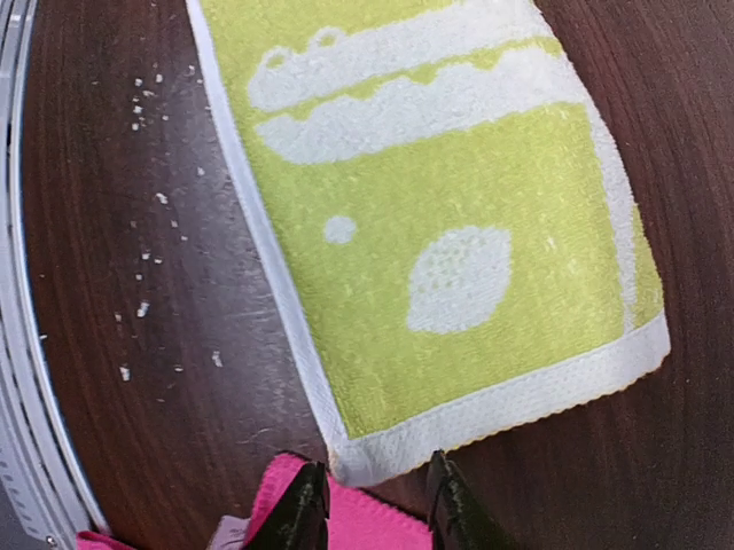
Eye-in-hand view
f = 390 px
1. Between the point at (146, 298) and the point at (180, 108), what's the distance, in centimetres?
8.1 cm
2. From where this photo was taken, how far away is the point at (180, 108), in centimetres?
13.9 cm
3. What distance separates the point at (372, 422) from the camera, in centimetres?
12.4 cm
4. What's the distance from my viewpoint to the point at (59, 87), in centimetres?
15.3 cm
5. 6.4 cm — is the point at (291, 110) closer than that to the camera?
nope
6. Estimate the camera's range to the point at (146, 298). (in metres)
0.143 m
